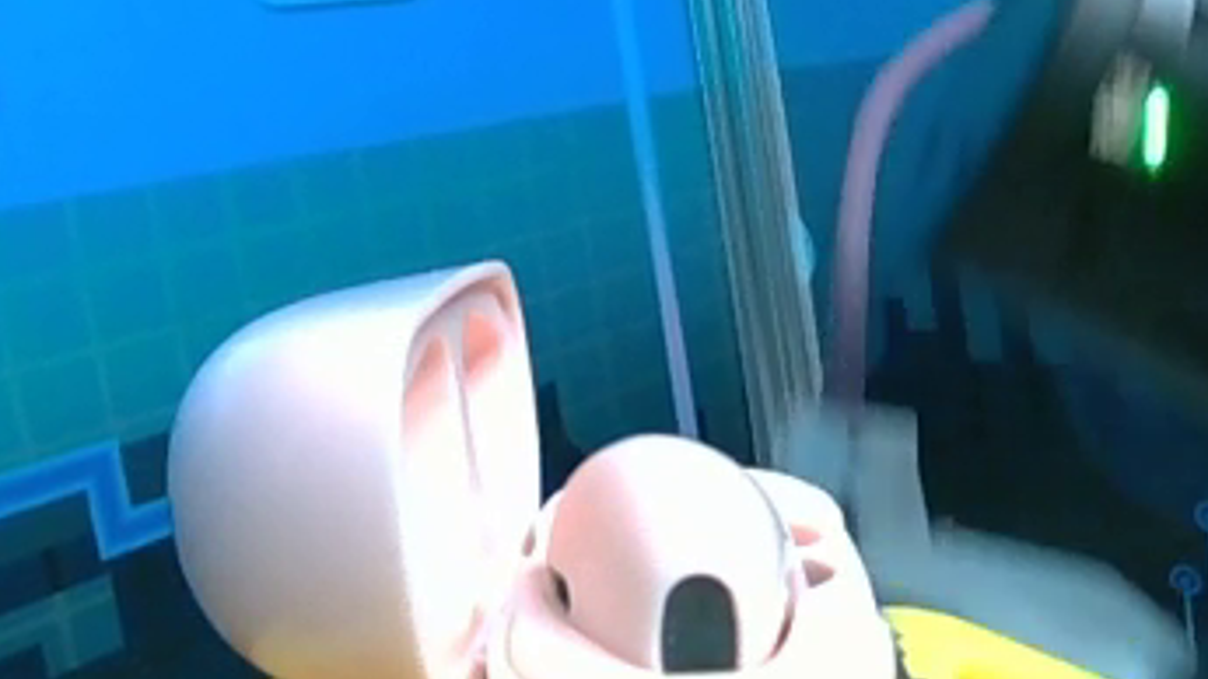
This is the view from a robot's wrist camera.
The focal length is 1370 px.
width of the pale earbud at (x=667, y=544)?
I'd say 1.3cm.
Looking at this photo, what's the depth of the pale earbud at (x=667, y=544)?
Its depth is about 6.8cm.
